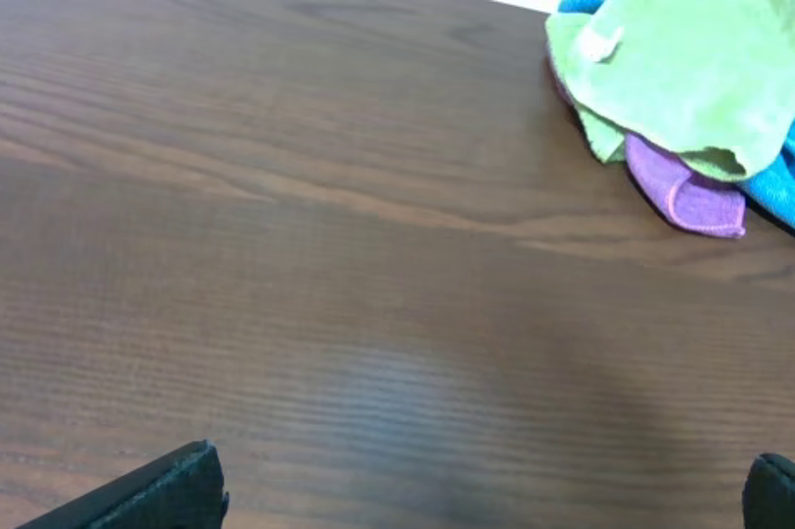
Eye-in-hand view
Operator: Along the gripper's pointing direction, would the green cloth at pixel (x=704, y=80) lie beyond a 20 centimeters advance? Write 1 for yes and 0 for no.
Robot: 1
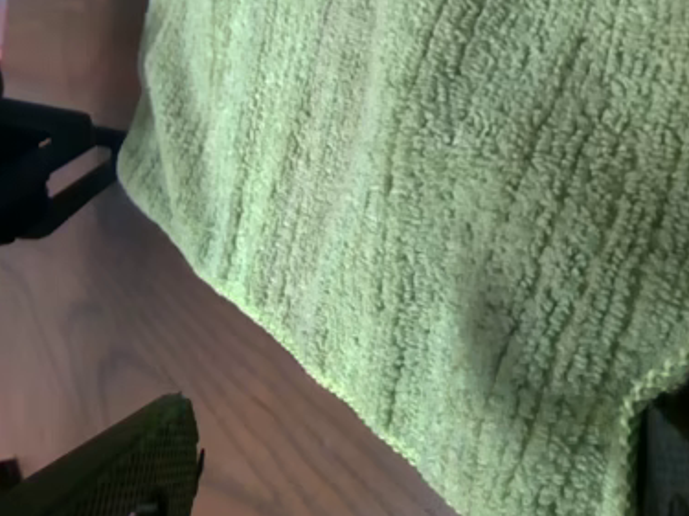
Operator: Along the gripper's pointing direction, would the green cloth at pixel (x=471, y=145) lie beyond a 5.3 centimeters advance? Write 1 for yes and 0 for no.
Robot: 0
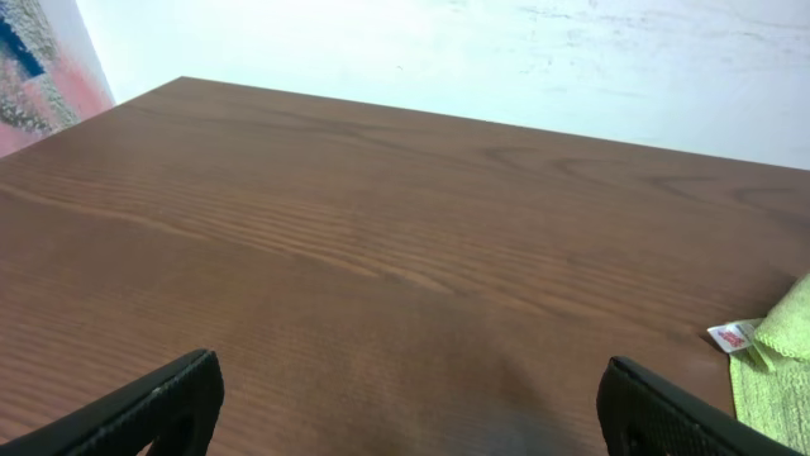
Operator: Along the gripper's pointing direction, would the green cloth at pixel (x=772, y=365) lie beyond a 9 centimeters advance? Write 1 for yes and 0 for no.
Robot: 1
